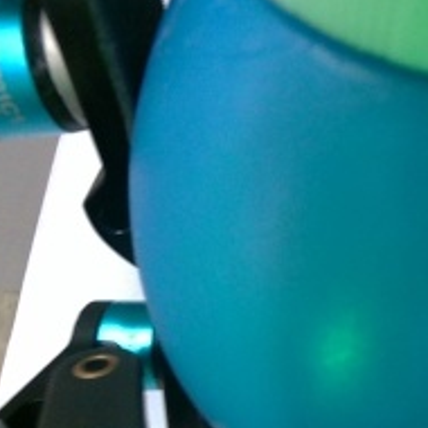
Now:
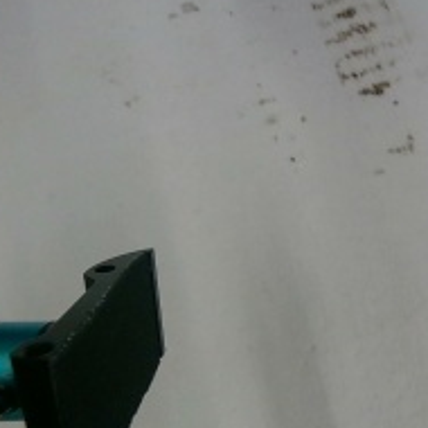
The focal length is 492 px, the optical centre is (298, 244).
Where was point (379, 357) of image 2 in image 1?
out of view
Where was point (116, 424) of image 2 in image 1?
on the gripper
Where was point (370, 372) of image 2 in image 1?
out of view
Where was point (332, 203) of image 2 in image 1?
out of view
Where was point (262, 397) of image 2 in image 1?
out of view
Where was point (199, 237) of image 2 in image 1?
out of view
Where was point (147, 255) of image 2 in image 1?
on the gripper
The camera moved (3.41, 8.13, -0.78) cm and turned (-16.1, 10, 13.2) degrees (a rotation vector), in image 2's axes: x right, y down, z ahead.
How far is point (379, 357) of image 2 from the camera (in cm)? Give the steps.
Match in image 1: out of view, so can't triangulate
Depth by eye ≈ 21.5 cm
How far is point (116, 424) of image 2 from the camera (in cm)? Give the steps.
Match in image 1: it moves with the camera, so can't triangulate
Depth by eye ≈ 7.9 cm
